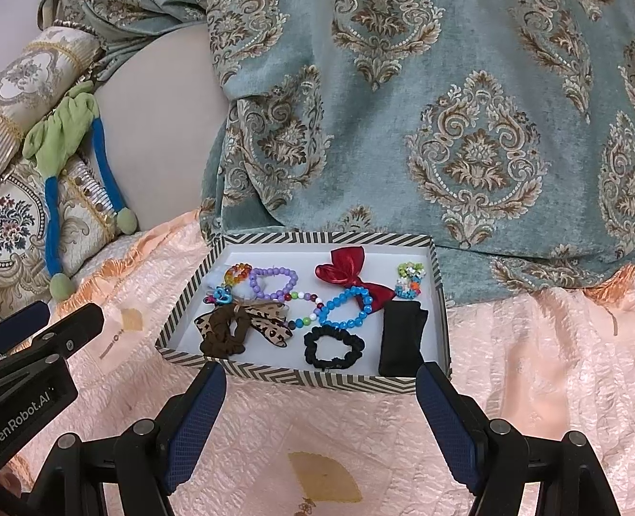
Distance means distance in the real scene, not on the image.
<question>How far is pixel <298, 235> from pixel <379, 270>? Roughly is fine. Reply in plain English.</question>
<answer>It comes to 13 cm.</answer>
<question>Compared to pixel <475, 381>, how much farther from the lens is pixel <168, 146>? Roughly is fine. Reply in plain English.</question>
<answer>That's about 34 cm.</answer>
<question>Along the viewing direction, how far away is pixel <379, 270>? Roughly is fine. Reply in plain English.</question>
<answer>I'd estimate 41 cm.</answer>
